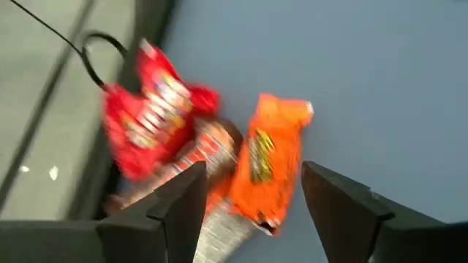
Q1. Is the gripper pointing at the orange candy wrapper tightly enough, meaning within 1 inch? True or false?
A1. True

